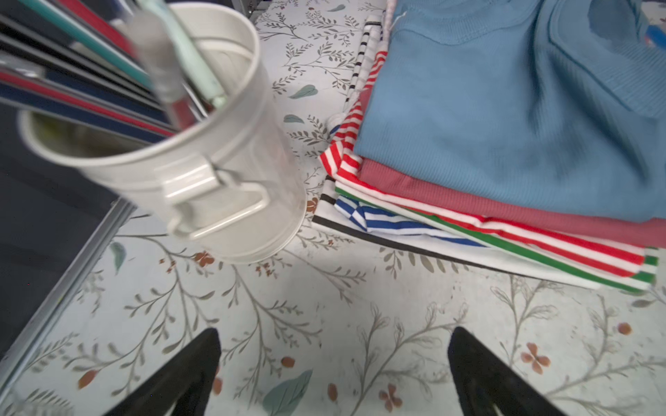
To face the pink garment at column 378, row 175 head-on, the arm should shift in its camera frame up.
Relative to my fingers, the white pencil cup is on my left.
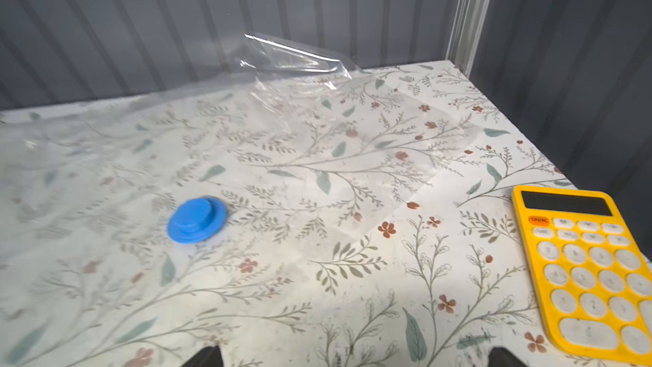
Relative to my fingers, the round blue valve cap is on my left.
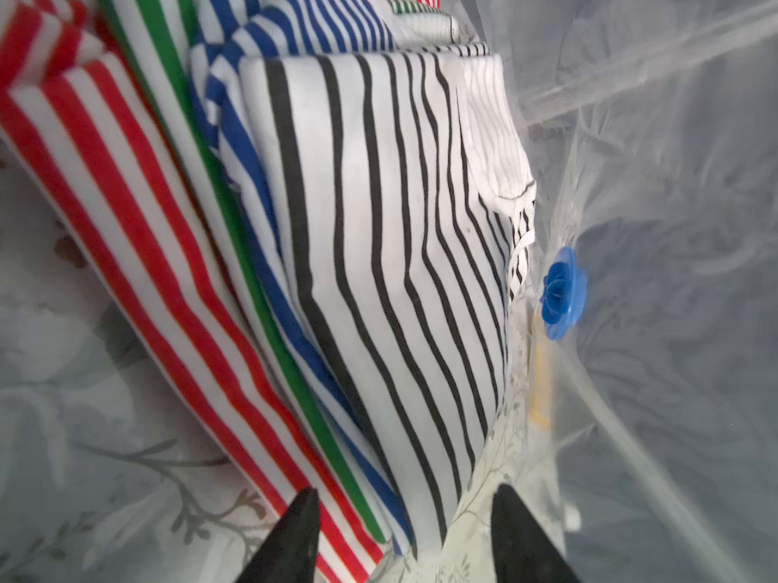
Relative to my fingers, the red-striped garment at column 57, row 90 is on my left.
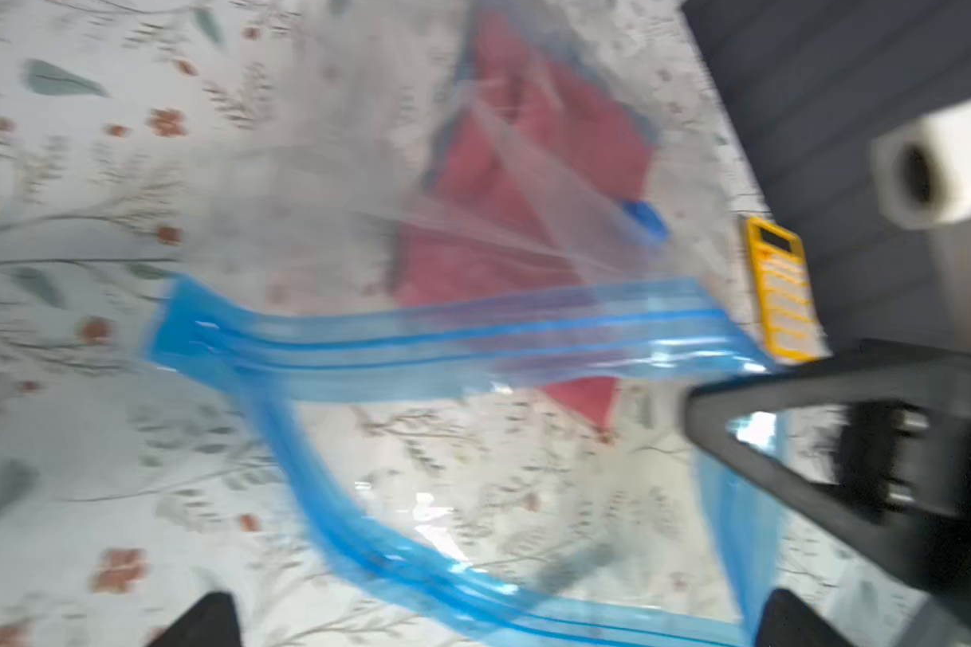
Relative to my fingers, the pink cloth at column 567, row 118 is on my right.
